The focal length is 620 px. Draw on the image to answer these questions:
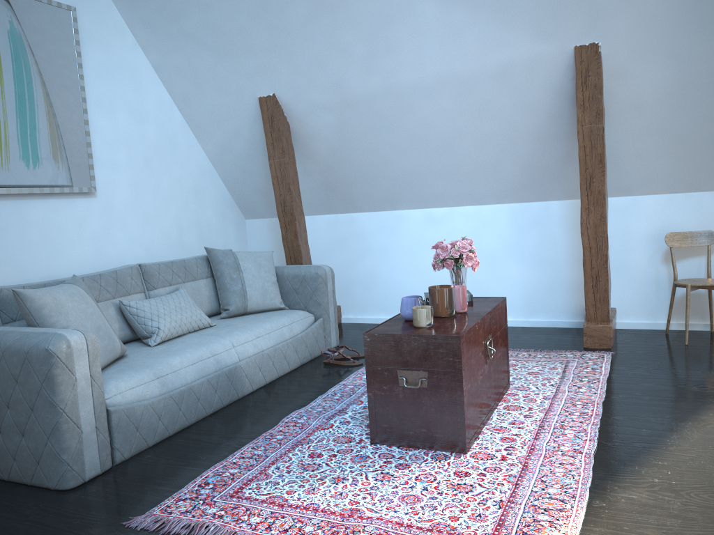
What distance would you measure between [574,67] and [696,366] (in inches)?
74.1

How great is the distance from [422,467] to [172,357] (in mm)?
1415

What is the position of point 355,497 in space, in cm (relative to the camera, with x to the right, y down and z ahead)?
(-1, 82, 219)

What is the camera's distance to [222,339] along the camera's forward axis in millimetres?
3470

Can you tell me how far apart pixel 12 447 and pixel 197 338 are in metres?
1.15

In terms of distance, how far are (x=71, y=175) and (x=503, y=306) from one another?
9.15 feet

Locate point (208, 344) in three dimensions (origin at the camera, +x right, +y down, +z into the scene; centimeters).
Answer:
(-81, 42, 336)

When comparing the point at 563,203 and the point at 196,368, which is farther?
the point at 563,203

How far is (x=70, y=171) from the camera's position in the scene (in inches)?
155

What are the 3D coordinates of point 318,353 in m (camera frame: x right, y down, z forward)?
(-0.26, 0.59, 4.26)

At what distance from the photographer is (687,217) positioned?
422cm

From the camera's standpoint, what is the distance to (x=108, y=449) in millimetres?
2571

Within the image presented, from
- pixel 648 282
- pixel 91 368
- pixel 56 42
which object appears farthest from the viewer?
pixel 648 282

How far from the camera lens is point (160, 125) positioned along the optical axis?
472 cm

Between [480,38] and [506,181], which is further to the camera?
[506,181]

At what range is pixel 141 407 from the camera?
9.02 feet

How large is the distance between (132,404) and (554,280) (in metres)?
3.17

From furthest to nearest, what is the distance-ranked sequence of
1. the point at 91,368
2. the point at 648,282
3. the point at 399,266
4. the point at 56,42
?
the point at 399,266 → the point at 648,282 → the point at 56,42 → the point at 91,368

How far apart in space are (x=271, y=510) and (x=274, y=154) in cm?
306

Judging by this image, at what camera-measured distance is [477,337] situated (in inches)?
106

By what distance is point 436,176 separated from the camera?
15.4 feet

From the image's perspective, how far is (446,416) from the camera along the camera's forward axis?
251 centimetres

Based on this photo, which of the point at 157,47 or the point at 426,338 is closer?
the point at 426,338
